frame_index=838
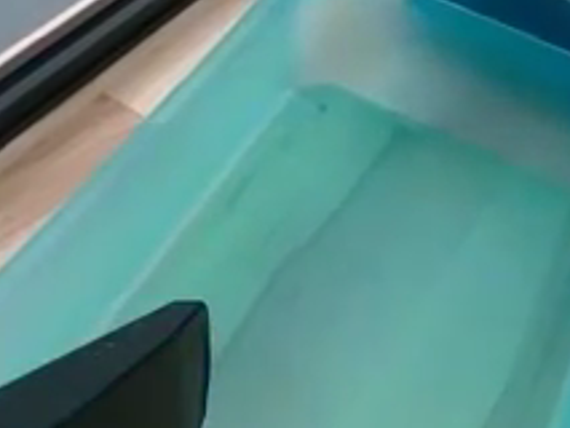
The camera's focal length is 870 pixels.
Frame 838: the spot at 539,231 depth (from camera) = 376mm
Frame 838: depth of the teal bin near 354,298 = 352mm
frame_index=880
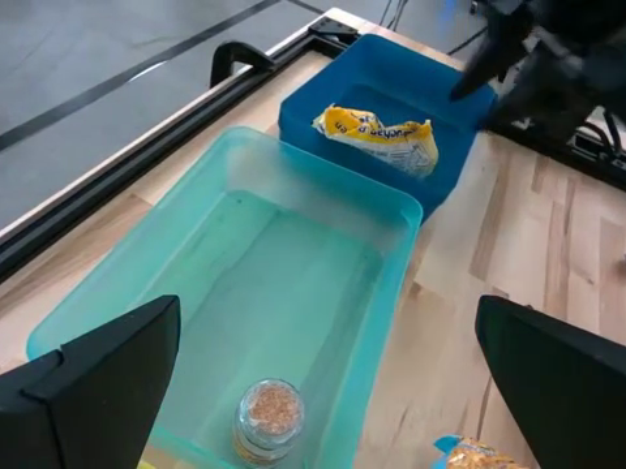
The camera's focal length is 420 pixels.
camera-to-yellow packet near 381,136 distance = 383mm
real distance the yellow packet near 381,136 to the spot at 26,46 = 2285mm
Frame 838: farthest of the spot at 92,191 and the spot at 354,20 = The spot at 354,20
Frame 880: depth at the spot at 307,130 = 406mm
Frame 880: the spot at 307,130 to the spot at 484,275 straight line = 224mm
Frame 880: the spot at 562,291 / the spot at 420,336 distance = 178mm
